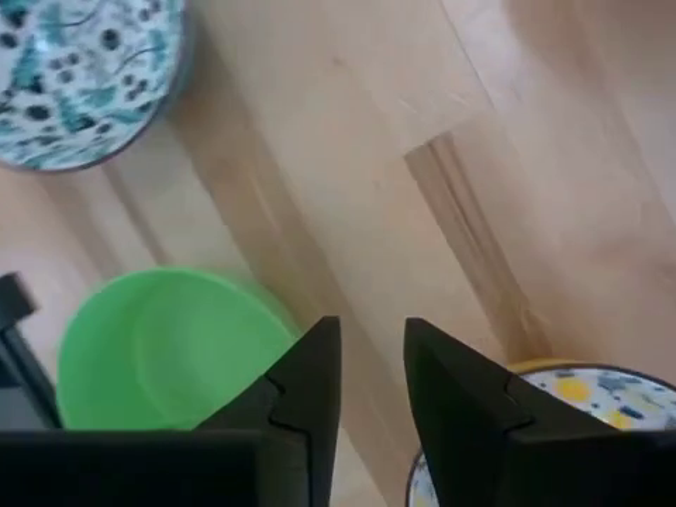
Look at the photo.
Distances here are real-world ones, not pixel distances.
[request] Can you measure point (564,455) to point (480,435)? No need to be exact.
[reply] 2 cm.
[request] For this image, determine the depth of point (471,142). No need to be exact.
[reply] 20 cm.
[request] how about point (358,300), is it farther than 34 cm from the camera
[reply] No.
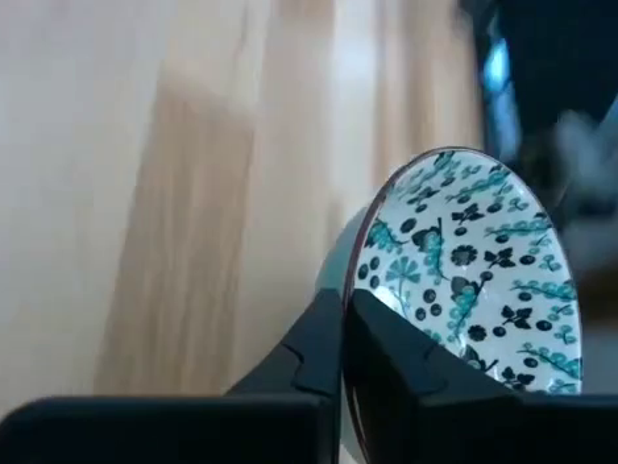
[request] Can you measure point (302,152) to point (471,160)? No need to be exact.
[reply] 9 cm.
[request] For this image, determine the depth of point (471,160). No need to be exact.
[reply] 14 cm.
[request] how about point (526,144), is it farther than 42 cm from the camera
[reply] No.
